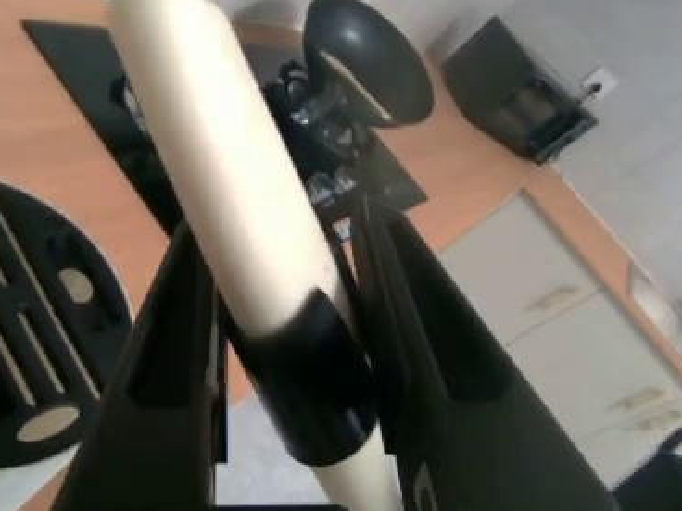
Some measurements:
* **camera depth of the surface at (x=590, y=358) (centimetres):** 172
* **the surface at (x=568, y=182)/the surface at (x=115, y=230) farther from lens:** surface at (x=568, y=182)
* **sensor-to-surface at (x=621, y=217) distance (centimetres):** 198
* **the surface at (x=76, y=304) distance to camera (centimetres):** 29
